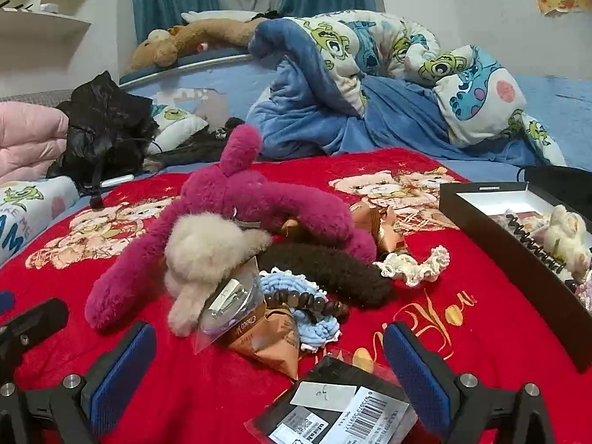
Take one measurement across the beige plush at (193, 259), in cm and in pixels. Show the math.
Real span: about 5.2 cm
Edge pixels: (168, 237), (220, 282)
Span in the image = sqrt((220 - 168)^2 + (282 - 237)^2) = 69 px
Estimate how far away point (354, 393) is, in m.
0.12
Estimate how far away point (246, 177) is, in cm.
23.3
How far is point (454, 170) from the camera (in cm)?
55.6
